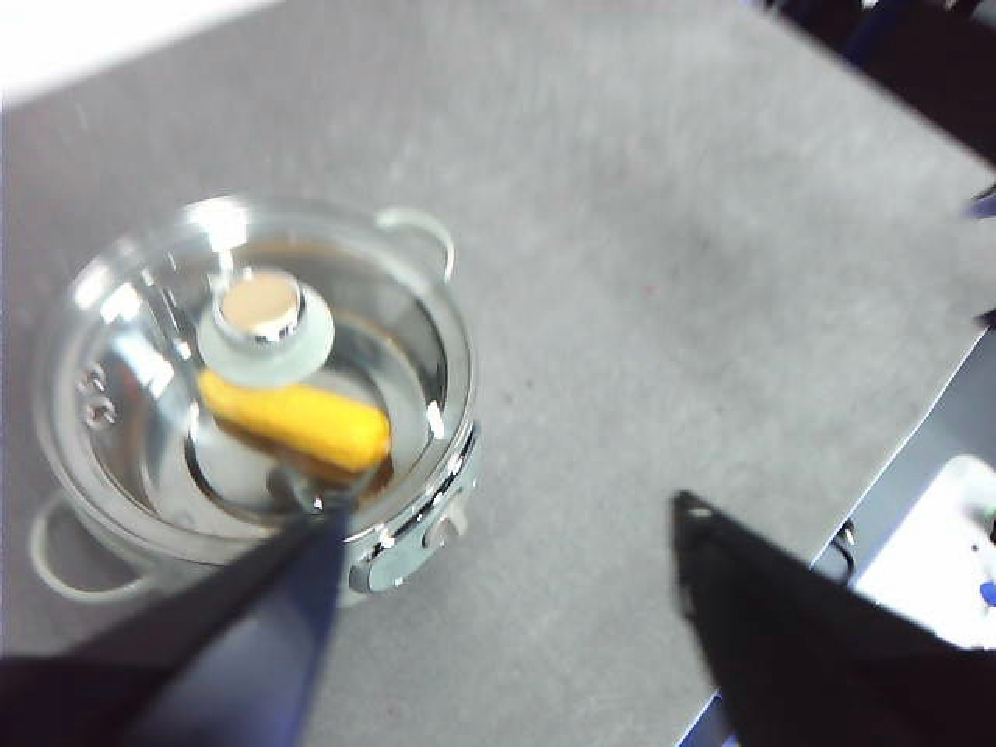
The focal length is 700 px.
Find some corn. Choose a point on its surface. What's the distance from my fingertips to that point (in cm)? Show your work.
Where the fingertips would meet: pixel (509, 517), depth: about 13.3 cm
Corn: pixel (294, 422), depth: about 46.5 cm
Ahead = object depth - fingertip depth = 46.5 - 13.3 = 33.2 cm
Right of the fingertips: about -14.1 cm
Down from the fingertips: about 0.5 cm
Total distance = sqrt(ahead^2 + right^2 + down^2) = sqrt(33.2^2 + (-14.1)^2 + 0.5^2) = 36.1 cm
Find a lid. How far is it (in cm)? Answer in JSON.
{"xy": [119, 360], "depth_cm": 42.1}
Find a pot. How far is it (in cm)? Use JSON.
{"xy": [413, 536], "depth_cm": 40.7}
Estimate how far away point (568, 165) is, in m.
0.724
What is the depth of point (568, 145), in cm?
73.8
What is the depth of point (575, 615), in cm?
50.0
